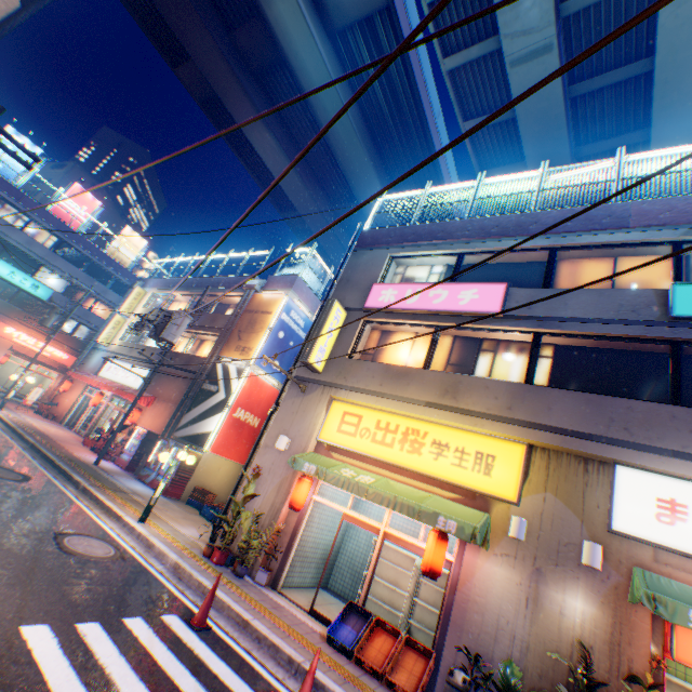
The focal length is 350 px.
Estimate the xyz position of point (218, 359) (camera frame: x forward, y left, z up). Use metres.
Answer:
(19.36, 7.11, -0.76)

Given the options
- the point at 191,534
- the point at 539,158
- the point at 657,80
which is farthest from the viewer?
the point at 539,158

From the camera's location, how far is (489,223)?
1182 cm

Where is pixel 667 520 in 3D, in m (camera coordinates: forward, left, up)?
(6.32, -5.88, -3.19)

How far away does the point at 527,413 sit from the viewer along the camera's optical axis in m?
8.22

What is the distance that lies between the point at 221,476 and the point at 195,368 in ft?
21.2

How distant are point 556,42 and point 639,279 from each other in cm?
1300

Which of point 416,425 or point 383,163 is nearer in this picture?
point 416,425

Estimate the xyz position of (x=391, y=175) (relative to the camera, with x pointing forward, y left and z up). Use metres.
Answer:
(27.50, -3.65, 13.54)

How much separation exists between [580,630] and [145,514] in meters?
10.7

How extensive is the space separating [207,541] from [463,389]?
9.12m

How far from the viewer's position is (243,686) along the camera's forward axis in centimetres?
516

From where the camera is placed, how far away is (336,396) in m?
11.0

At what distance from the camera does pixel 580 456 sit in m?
7.55

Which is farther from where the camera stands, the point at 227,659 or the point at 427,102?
the point at 427,102

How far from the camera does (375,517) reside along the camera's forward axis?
38.9 ft

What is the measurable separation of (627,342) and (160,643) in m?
11.1

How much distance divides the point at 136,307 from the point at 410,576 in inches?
1087

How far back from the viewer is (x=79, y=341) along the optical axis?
1400 inches

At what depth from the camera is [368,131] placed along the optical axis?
2472 centimetres

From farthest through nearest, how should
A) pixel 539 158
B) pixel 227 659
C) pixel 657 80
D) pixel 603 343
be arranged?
pixel 539 158 > pixel 657 80 > pixel 603 343 > pixel 227 659

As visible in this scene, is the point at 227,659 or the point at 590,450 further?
the point at 590,450

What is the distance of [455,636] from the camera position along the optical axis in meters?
6.96
